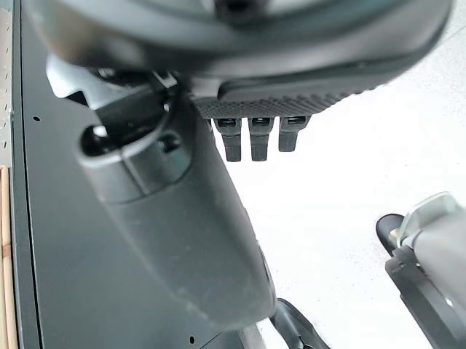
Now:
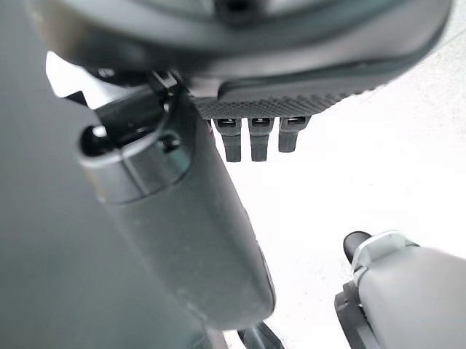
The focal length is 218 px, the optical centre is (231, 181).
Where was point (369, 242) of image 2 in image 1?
[420, 206]
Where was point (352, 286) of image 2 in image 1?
[406, 249]
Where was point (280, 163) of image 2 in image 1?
[307, 145]
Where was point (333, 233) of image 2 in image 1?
[367, 214]
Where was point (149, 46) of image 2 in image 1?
on the gripper
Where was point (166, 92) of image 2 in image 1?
on the gripper
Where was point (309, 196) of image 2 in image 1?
[339, 178]
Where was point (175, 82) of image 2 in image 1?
on the gripper
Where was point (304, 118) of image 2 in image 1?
on the gripper
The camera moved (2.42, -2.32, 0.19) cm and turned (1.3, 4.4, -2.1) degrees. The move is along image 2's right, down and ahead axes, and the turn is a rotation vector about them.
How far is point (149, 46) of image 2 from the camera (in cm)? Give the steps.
Same point in image 1: it moves with the camera, so can't triangulate
Depth by eye ≈ 4.4 cm
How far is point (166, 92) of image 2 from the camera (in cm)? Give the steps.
Same point in image 1: it moves with the camera, so can't triangulate
Depth by eye ≈ 5.4 cm
